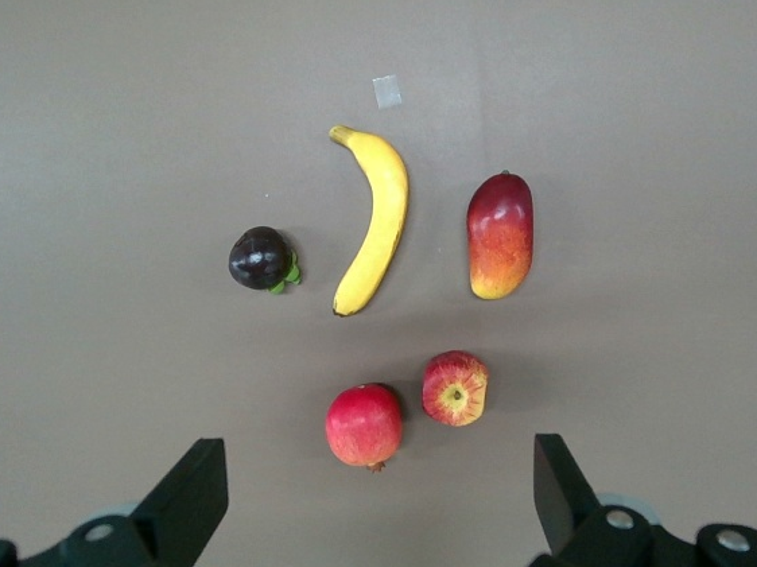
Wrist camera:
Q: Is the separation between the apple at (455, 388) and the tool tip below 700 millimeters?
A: Yes
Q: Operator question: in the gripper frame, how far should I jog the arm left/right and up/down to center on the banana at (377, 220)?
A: Left by 28 millimeters / up by 62 millimeters
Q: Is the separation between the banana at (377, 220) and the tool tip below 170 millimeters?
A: No
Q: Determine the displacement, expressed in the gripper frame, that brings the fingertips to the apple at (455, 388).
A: Right by 46 millimeters / down by 92 millimeters / forward by 310 millimeters
